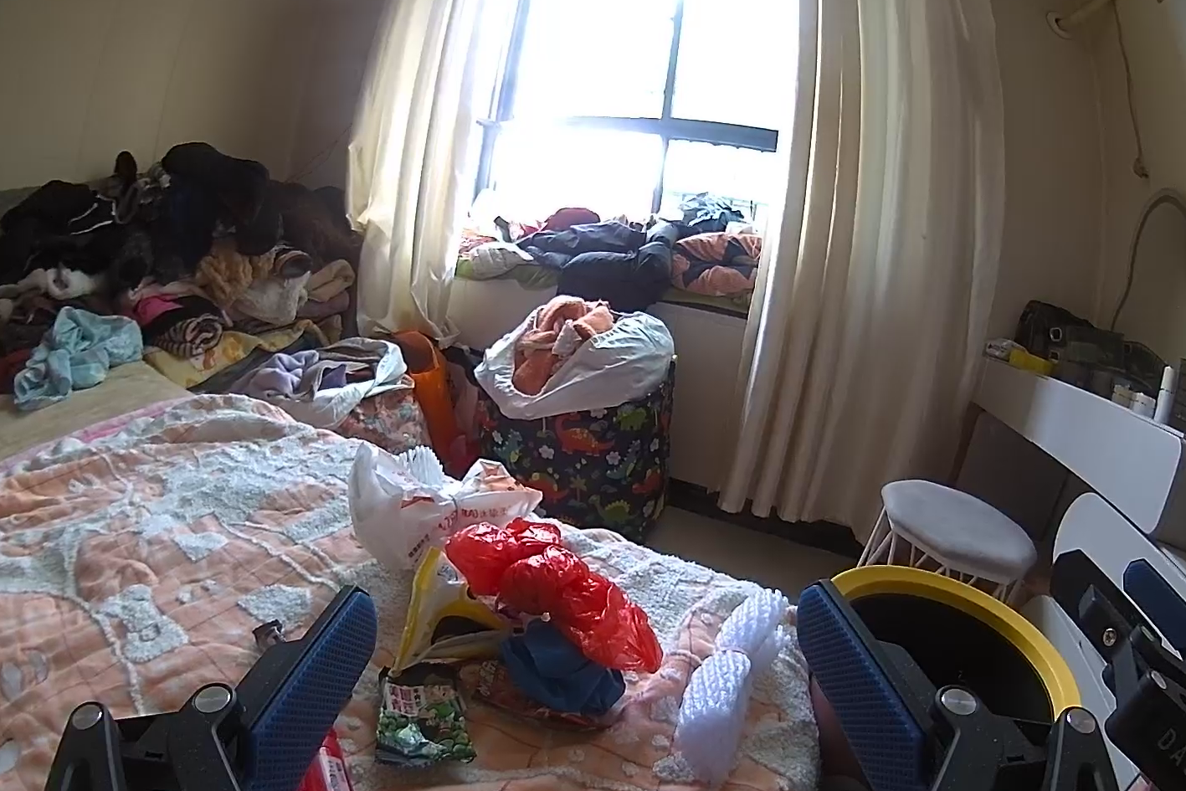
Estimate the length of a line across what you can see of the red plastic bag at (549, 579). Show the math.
True size ≈ 13.7 cm
Edge pixels: (463, 529), (657, 641)
Apparent size = √((657 − 463)² + (641 − 529)²) = 224 px
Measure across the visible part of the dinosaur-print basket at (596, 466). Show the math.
True size ≈ 50.2 cm
Edge pixels: (480, 440), (668, 453)
Apparent size = √((668 − 480)² + (453 − 440)²) = 188 px
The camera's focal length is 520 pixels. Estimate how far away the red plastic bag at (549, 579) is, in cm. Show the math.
Distance from the camera = focal length × true size ÷ apparent size = 520 × 13.7 ÷ 224 = 31.8 cm
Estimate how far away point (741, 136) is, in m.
1.85
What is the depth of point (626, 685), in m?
0.30
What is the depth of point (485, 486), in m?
0.40
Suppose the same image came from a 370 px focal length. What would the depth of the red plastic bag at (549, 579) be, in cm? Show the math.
Distance from the camera = focal length × true size ÷ apparent size = 370 × 13.7 ÷ 224 = 22.6 cm
